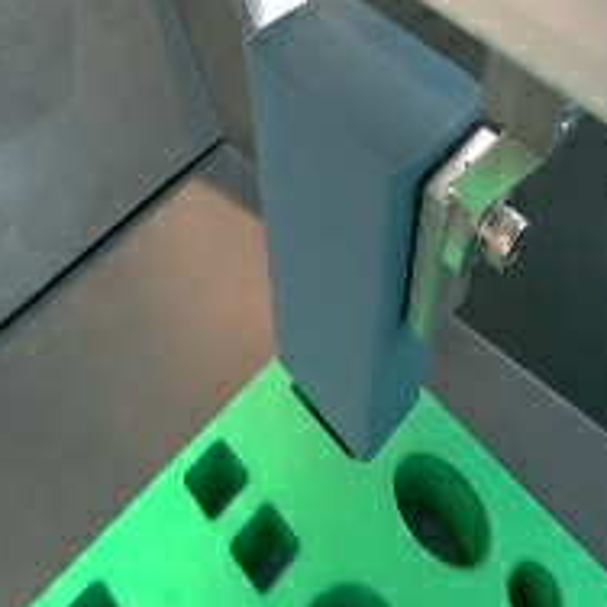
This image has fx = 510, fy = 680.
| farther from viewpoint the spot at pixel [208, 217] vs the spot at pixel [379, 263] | the spot at pixel [208, 217] |
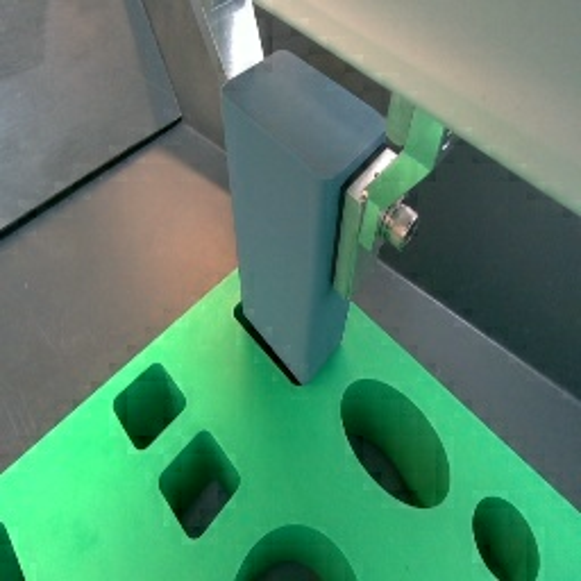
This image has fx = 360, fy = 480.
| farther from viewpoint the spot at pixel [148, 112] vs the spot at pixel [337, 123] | the spot at pixel [148, 112] |
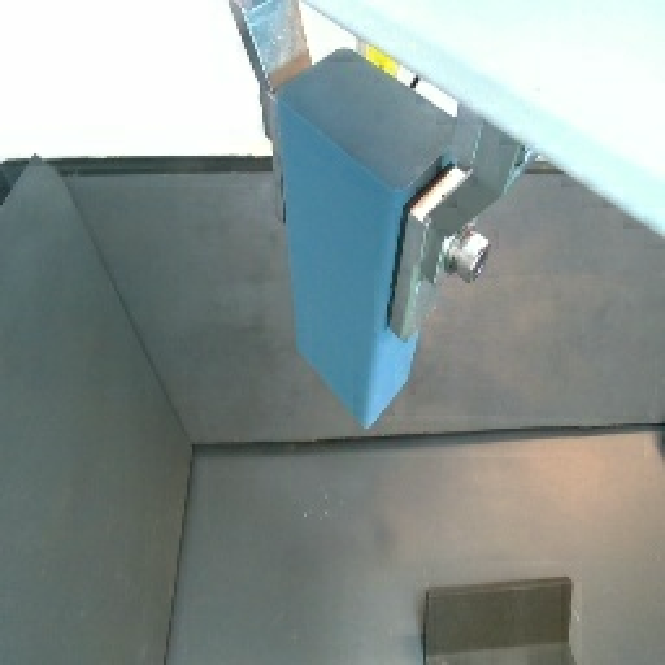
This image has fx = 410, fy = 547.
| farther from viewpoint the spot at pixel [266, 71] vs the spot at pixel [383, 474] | the spot at pixel [383, 474] |
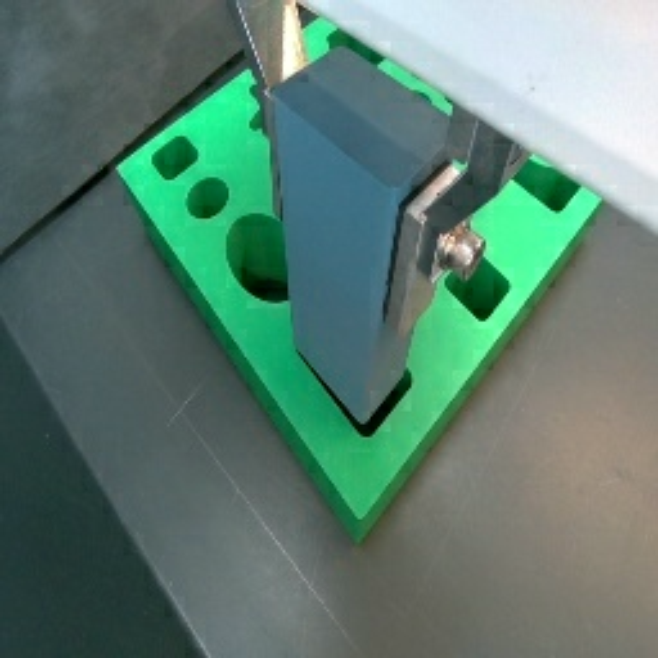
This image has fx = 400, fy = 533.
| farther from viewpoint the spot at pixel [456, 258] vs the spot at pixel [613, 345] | the spot at pixel [613, 345] |
